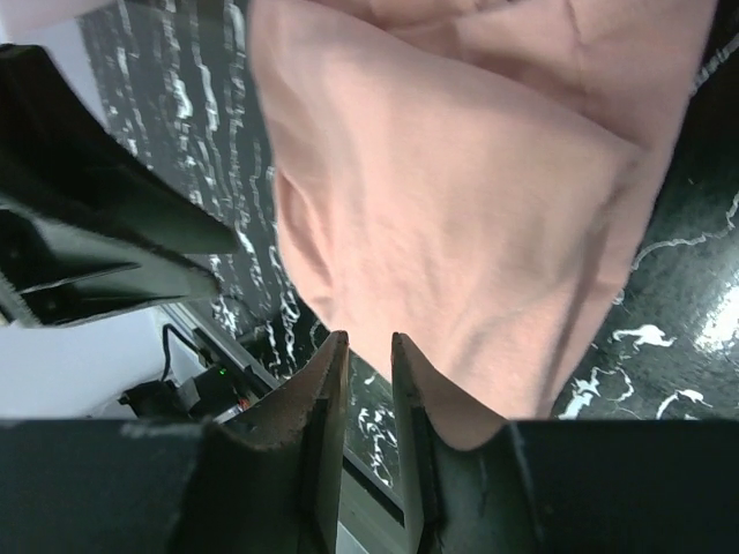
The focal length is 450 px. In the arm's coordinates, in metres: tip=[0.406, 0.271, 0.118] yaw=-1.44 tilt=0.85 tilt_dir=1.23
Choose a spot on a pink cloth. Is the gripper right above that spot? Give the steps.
Pink cloth: at (473, 149)
Going straight down, the gripper lands at: (471, 278)
Offset right in the picture ≈ -0.003 m
Offset up in the picture ≈ 0.052 m
Picture right, in the arm's axes = (cos(yaw), sin(yaw)) = (cos(-1.44), sin(-1.44)) = (0.130, -0.991)
Picture up, in the arm's axes = (-sin(yaw), cos(yaw)) = (0.991, 0.130)
Move = offset right * picture right + offset up * picture up = -0.003 * (0.130, -0.991) + 0.052 * (0.991, 0.130) = (0.051, 0.010) m
Goal = tip + move = (0.406, 0.271) + (0.051, 0.010) = (0.457, 0.281) m
Distance to move = sqrt(0.051^2 + 0.010^2) = 0.052 m
Lined up (within 0.02 m)? 0.052 >= 0.02, so no
